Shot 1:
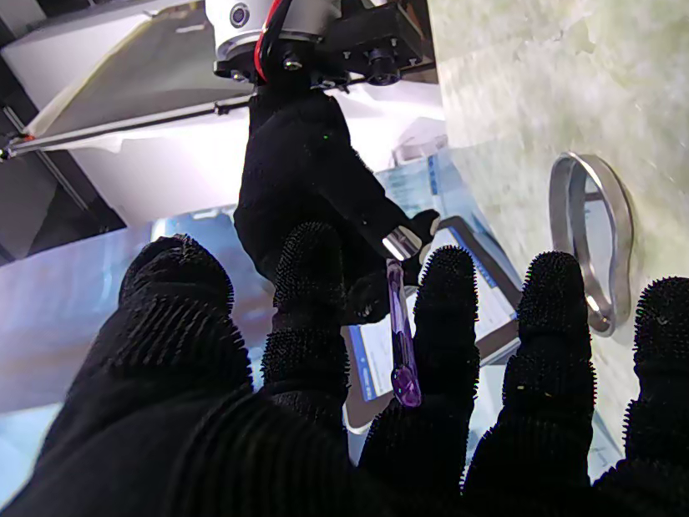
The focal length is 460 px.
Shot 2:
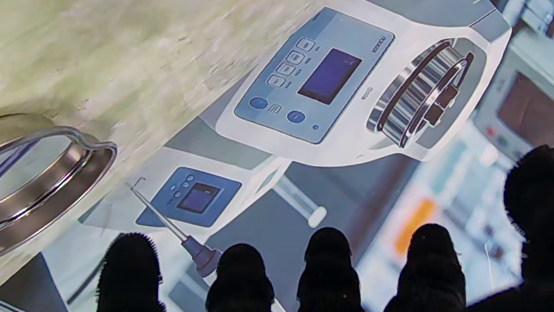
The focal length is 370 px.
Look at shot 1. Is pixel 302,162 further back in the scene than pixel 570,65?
no
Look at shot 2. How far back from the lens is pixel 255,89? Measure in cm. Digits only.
66.7
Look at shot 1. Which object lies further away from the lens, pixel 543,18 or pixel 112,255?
pixel 112,255
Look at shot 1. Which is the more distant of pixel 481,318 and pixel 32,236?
pixel 32,236
